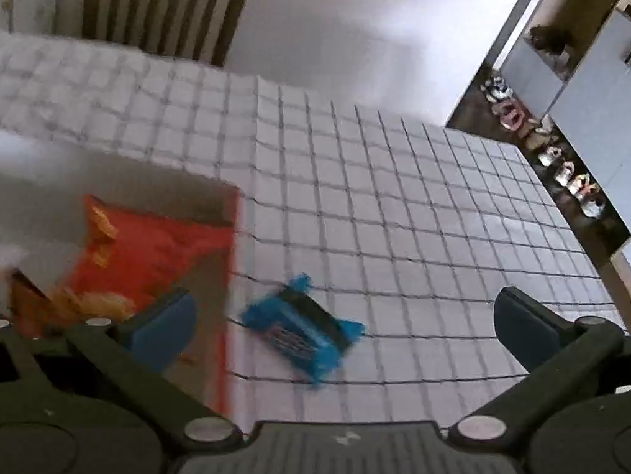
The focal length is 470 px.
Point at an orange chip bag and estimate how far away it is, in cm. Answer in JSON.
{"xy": [145, 259], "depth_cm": 23.9}
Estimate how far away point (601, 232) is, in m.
2.24
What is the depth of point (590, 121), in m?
2.34
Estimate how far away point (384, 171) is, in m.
0.59
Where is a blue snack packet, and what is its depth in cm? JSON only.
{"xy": [299, 330], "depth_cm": 34.3}
